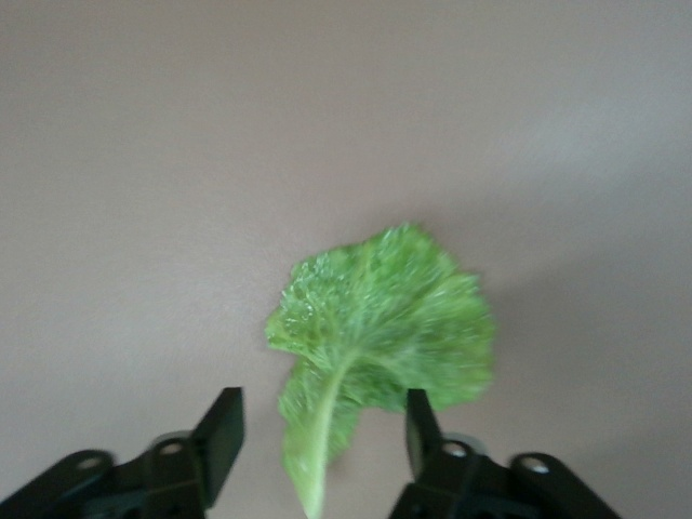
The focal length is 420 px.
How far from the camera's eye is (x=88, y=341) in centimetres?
27.1

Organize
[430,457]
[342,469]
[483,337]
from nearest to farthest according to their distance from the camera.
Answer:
[430,457], [483,337], [342,469]

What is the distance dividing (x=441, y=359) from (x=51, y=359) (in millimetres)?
251

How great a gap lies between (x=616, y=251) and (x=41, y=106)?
0.38 metres

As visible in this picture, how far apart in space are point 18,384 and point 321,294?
20.9cm

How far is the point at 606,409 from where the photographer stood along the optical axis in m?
0.26

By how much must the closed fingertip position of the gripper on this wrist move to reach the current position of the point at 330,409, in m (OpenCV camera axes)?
(-0.001, 0.025, 0.087)

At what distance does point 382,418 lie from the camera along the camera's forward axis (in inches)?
10.38

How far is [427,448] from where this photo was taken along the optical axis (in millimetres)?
116

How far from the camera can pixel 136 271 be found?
26.9 centimetres

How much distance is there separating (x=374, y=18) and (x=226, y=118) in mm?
112

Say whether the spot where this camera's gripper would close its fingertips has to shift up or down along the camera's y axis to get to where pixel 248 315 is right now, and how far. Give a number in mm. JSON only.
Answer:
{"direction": "up", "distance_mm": 30}

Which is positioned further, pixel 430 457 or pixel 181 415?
pixel 181 415

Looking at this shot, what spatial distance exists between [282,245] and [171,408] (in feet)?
0.42

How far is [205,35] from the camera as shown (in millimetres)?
266

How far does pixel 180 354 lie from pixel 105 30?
21.5cm

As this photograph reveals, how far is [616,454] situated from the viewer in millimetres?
255

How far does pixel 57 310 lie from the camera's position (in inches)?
10.70

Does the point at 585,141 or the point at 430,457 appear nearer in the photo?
the point at 430,457

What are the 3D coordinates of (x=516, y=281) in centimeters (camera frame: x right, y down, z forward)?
(10.3, 1.1, 25.8)

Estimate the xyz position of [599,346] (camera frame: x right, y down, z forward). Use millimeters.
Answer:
(154, 51, 255)

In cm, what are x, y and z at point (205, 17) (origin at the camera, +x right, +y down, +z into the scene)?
(-9.2, -15.8, 26.6)

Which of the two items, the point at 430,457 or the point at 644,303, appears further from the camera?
the point at 644,303

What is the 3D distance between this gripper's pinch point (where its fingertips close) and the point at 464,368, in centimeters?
10.9

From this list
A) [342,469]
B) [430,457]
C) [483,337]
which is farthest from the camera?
[342,469]

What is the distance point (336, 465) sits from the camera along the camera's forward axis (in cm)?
26.5

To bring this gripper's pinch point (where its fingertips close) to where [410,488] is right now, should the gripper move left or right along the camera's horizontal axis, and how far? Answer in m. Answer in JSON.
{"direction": "right", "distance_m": 0.024}
